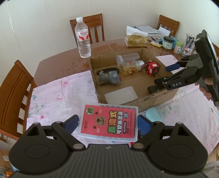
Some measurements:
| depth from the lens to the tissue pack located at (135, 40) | 52.3cm |
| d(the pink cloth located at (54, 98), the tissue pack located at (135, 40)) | 51.7cm |
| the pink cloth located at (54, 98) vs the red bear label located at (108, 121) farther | the pink cloth |
